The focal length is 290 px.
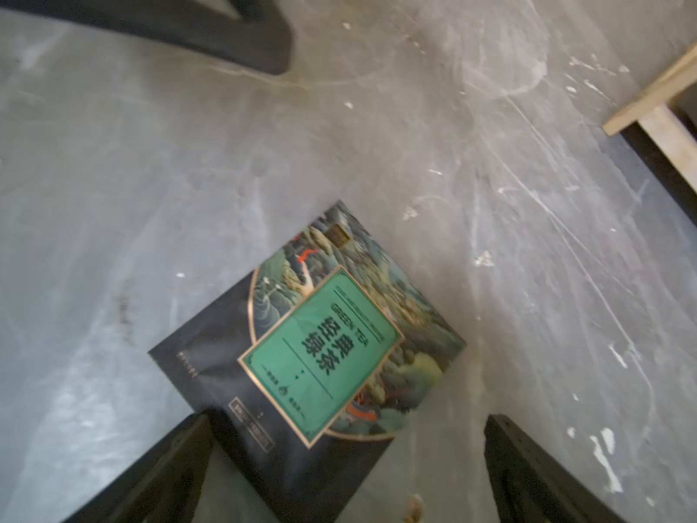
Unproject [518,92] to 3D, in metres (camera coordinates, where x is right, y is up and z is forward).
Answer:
(0.107, 0.100, 0.189)

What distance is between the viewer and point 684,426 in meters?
0.15

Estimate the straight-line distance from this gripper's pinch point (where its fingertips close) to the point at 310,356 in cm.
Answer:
2.7

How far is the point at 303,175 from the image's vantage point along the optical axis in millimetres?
134

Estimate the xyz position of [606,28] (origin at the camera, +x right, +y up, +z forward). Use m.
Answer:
(0.204, 0.172, 0.238)

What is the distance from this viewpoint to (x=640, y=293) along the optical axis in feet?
0.56

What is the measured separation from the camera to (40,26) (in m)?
0.12

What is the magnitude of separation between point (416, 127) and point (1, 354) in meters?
0.19

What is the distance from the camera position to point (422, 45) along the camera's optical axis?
177mm

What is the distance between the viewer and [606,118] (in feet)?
0.67

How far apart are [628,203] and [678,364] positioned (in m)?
0.09

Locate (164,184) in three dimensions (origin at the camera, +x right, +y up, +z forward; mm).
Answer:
(-74, 29, 116)

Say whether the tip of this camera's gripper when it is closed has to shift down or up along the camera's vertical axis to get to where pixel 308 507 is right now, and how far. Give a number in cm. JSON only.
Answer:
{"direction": "down", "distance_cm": 2.7}

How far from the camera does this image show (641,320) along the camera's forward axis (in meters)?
0.17

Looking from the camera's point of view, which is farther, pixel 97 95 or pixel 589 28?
pixel 589 28

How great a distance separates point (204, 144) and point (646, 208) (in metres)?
0.26

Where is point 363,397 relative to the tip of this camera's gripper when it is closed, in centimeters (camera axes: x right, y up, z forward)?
(0.7, 0.3, 1.7)

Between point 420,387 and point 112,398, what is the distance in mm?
109

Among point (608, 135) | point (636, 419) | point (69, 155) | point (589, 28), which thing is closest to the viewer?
point (69, 155)

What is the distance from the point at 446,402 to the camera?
4.87 inches

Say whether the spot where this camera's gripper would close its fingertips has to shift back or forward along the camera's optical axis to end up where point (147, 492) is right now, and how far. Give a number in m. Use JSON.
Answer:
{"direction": "back", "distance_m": 0.026}

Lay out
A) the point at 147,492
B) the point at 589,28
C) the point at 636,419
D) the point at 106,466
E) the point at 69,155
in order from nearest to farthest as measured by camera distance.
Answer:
the point at 147,492 < the point at 106,466 < the point at 69,155 < the point at 636,419 < the point at 589,28

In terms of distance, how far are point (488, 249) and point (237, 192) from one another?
0.400ft

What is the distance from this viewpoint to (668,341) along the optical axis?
0.547 feet

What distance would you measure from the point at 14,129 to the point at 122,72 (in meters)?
0.04

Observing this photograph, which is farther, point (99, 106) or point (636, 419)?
point (636, 419)

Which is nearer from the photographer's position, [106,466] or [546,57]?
[106,466]
